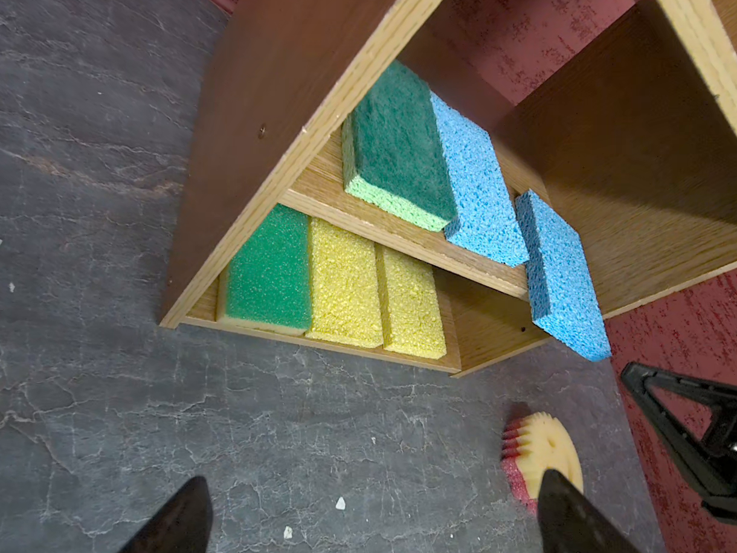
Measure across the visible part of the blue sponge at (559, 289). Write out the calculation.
Actual span ≈ 13.0 cm
Opposite edges: (531, 191), (577, 352)
Span in the image = √((577 − 531)² + (352 − 191)²) = 167 px
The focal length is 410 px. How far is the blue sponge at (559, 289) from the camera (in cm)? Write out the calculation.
Depth = focal length × actual span ÷ span in the image = 410 × 13.0 ÷ 167 = 31.9 cm
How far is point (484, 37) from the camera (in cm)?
53.9
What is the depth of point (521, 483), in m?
0.449
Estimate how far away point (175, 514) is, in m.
0.081
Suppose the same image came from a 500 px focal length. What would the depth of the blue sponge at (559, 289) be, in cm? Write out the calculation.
Depth = focal length × actual span ÷ span in the image = 500 × 13.0 ÷ 167 = 38.9 cm
